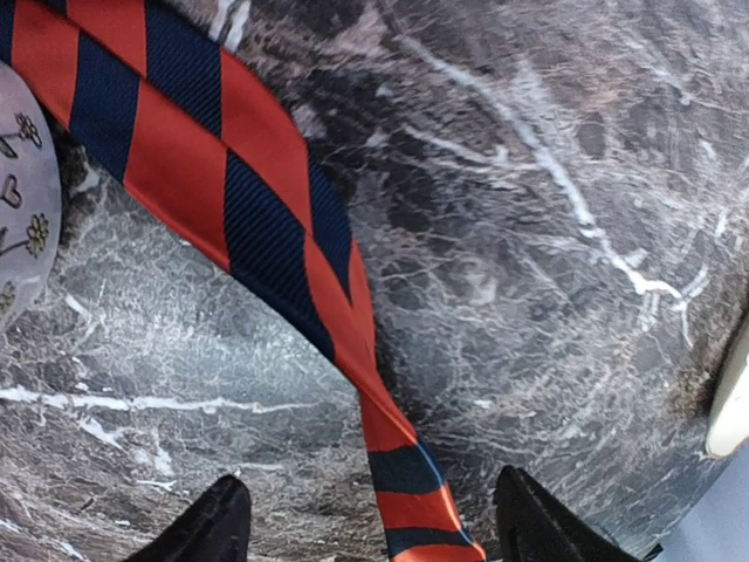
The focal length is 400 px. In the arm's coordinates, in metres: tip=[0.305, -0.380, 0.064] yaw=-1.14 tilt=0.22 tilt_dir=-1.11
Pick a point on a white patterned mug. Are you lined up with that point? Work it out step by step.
White patterned mug: pixel (29, 176)
Spot straight below the gripper: (341, 383)
Gap right in the image: about -0.076 m
Gap up in the image: about 0.083 m
Image right, in the arm's axes = (cos(yaw), sin(yaw)) = (cos(-1.14), sin(-1.14)) = (0.418, -0.909)
Image up, in the arm's axes = (-sin(yaw), cos(yaw)) = (0.909, 0.418)
Move = gap right * image right + gap up * image up = -0.076 * (0.418, -0.909) + 0.083 * (0.909, 0.418) = (0.044, 0.104) m
New position = tip + move = (0.305, -0.380) + (0.044, 0.104) = (0.349, -0.276) m
Length of the move = sqrt(0.044^2 + 0.104^2) = 0.113 m
Lined up (within 0.02 m)? 0.113 >= 0.02, so no
